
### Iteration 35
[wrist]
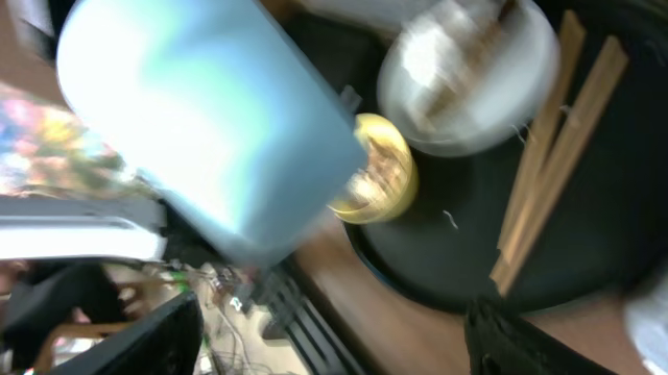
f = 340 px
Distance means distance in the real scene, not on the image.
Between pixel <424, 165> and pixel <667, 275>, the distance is 22.2 cm.

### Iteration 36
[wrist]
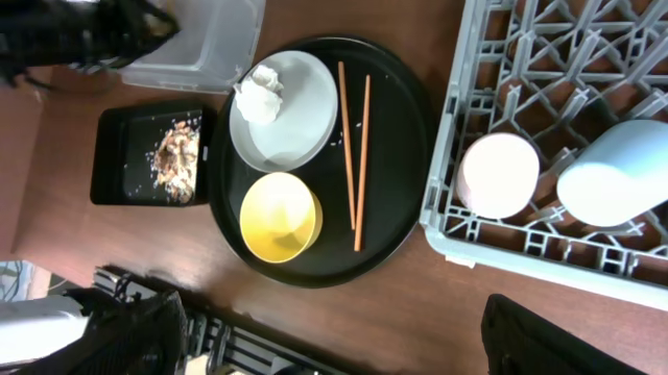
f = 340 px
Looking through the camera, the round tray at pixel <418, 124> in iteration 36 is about 43.9 cm away.
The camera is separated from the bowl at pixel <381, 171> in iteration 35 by 40.8 cm.
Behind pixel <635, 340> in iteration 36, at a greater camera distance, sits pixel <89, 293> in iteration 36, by 12.2 cm.
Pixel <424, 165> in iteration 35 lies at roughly 39.6 cm from the camera.
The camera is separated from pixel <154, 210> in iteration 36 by 62.6 cm.
